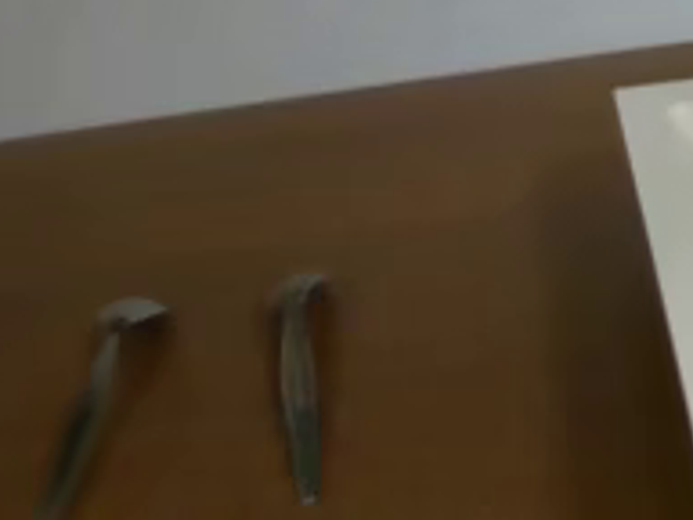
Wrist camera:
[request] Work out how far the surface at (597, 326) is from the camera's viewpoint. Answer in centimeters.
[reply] 41.2
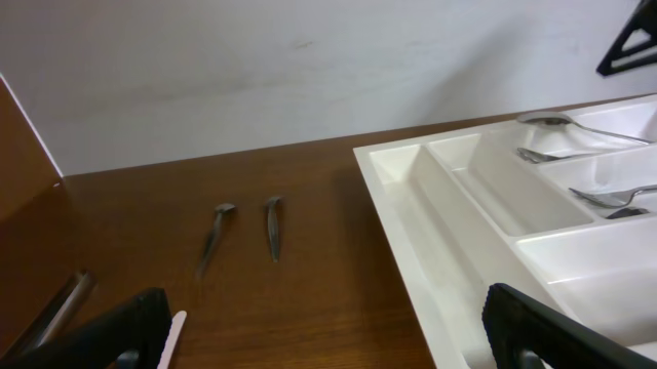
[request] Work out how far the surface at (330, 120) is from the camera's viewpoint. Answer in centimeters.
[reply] 61.7
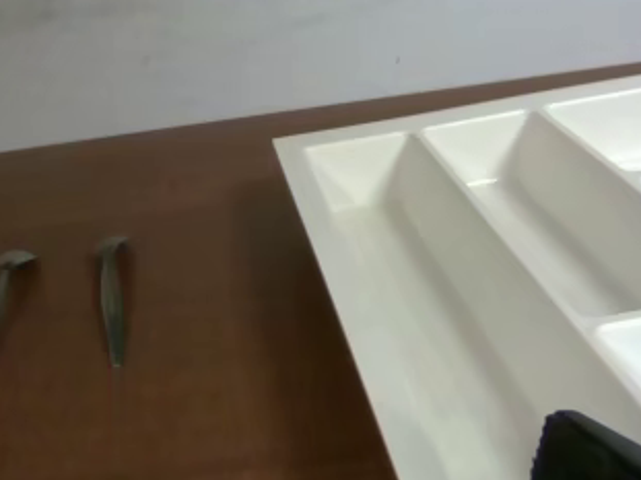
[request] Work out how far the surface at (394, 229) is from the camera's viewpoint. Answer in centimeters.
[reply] 45.3
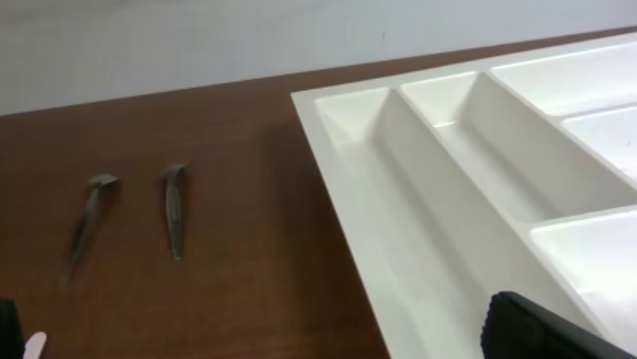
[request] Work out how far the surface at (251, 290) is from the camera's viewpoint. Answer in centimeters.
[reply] 32.9
